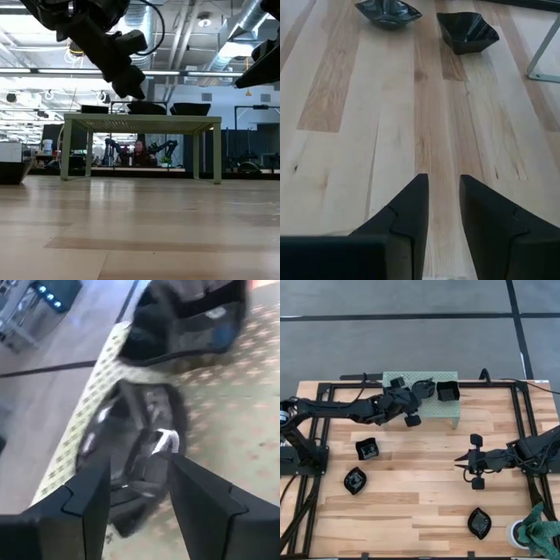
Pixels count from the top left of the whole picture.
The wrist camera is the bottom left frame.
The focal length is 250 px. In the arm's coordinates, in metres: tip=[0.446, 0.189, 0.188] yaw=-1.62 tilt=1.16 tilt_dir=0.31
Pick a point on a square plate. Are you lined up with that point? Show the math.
Square plate: at (185, 319)
Going straight down, the gripper lands at: (197, 502)
Offset right in the picture ≈ 0.029 m, after correcting for the viewing angle (in raw pixels, the point is left of the landing spot)
Offset up in the picture ≈ 0.143 m
Picture right, in the arm's axes = (cos(yaw), sin(yaw)) = (cos(-1.62), sin(-1.62)) = (-0.049, -0.999)
Picture up, in the arm's axes = (-sin(yaw), cos(yaw)) = (0.999, -0.049)
Move = offset right * picture right + offset up * picture up = 0.029 * (-0.049, -0.999) + 0.143 * (0.999, -0.049) = (0.141, -0.036) m
New position = tip + move = (0.446, 0.189) + (0.141, -0.036) = (0.587, 0.153) m
Length of the move = sqrt(0.141^2 + (-0.036)^2) = 0.146 m
Lined up (within 0.02 m)? 0.146 >= 0.02, so no
